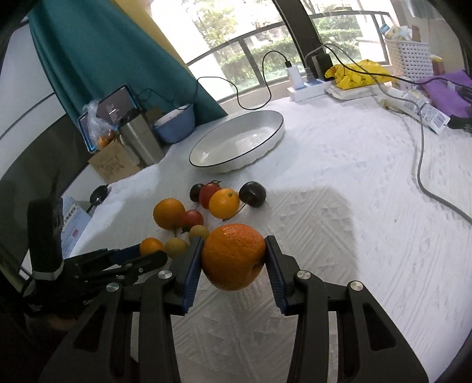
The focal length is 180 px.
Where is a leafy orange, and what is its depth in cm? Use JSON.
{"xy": [232, 256], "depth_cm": 9.3}
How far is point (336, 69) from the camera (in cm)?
27.1
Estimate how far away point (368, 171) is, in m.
0.152
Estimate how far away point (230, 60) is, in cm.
159.5
